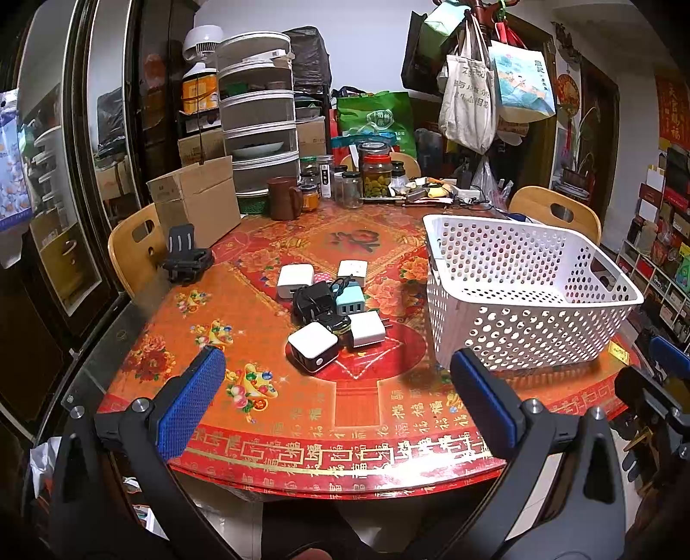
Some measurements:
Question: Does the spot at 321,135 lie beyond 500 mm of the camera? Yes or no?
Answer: Yes

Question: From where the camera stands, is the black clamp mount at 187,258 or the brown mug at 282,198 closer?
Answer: The black clamp mount

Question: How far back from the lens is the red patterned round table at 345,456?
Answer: 213 mm

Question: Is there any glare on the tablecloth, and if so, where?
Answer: Yes, near the front edge.

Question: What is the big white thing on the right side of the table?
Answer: It is a white plastic basket with lots of small holes in its sides.

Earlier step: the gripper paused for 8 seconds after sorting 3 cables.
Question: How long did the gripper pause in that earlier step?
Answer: 8 seconds

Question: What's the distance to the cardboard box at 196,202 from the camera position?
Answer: 544 mm

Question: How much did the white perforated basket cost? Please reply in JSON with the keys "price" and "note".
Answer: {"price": null, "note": "The photo doesn't show what the basket cost, so I can't tell."}

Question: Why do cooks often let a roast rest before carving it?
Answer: Resting helps the meat hold on to its juices, so less runs out when it is cut.

